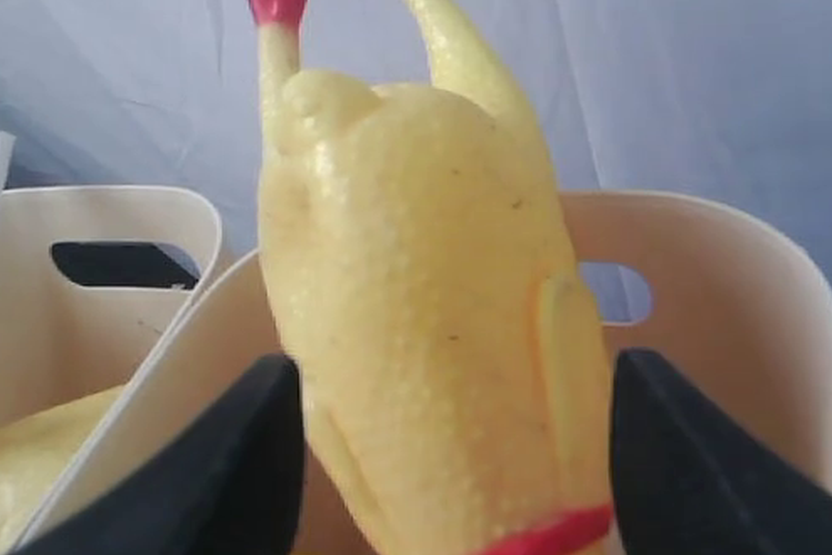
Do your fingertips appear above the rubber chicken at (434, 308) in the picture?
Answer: No.
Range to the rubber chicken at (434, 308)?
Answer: Roughly 18.5 cm from the viewpoint.
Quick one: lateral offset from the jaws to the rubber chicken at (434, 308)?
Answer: I'd say 0.4 cm left.
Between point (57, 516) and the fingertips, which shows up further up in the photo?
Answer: In the photo, the fingertips appear further up.
